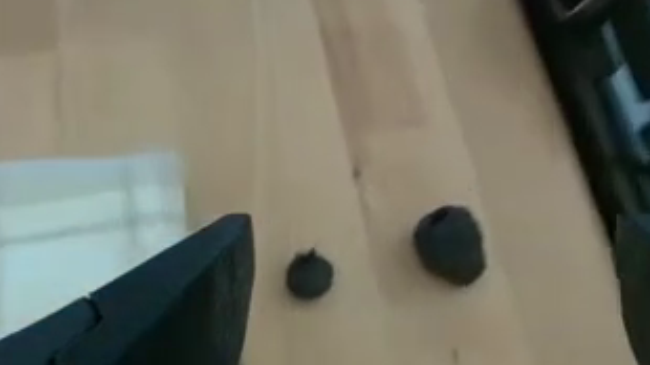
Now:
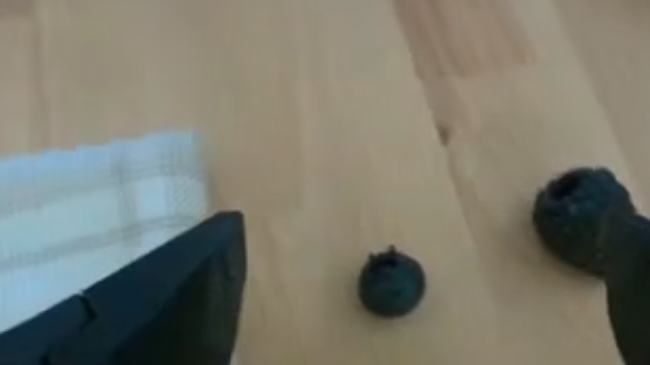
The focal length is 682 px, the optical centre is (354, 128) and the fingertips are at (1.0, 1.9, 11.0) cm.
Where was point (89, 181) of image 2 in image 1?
[101, 183]
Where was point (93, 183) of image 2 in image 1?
[105, 185]
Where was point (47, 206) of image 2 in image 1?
[69, 198]
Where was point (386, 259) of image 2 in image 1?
[307, 258]
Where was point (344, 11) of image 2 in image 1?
[291, 74]
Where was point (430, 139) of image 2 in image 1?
[346, 173]
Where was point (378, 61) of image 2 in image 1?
[313, 114]
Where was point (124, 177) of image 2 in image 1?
[128, 182]
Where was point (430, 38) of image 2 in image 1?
[352, 101]
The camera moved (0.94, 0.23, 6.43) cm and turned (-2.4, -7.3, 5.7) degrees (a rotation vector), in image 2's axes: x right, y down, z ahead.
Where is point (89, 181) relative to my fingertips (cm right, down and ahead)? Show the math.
Same point in image 1: (101, 183)
Lens distortion: small
With the camera's turn undone = (101, 183) rotated by (2.4, 7.3, -5.7) degrees = (201, 172)
Parallax in x = 201 - 89 = 112 px
Pixels from centre = 201 - 354 = -153 px
Depth = (focal length × move right - pixels from centre × move ahead) / parallax = (682 × 0.94 - (-153) × 6.43) / 112 = (641.08 - (-983.79)) / 112 = 1624.87 / 112 = 14.5 cm
Right of the camera = (x - centre x) × depth / focal length = (89 - 354) × 14.5 / 682 = -5.6 cm
Down from the camera = (y - centre y) × depth / focal length = (181 - 128) × 14.5 / 682 = 1.1 cm
Offset = (right, down, depth) - fingertips = (-5.6, 1.1, 14.5) - (1.0, 1.9, 11.0) = (-6.6, -0.8, 3.5) cm
Would the fingertips close on that exact spot? no
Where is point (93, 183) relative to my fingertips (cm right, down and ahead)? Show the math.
Same point in image 1: (105, 185)
Lens distortion: small
With the camera's turn undone = (105, 185) rotated by (2.4, 7.3, -5.7) degrees = (205, 174)
Parallax in x = 205 - 93 = 112 px
Pixels from centre = 205 - 354 = -149 px
Depth = (focal length × move right - pixels from centre × move ahead) / parallax = (682 × 0.94 - (-149) × 6.43) / 112 = (641.08 - (-958.07)) / 112 = 1599.15 / 112 = 14.3 cm
Right of the camera = (x - centre x) × depth / focal length = (93 - 354) × 14.3 / 682 = -5.5 cm
Down from the camera = (y - centre y) × depth / focal length = (183 - 128) × 14.3 / 682 = 1.2 cm
Offset = (right, down, depth) - fingertips = (-5.5, 1.2, 14.3) - (1.0, 1.9, 11.0) = (-6.5, -0.7, 3.3) cm
Would the fingertips close on that exact spot? no
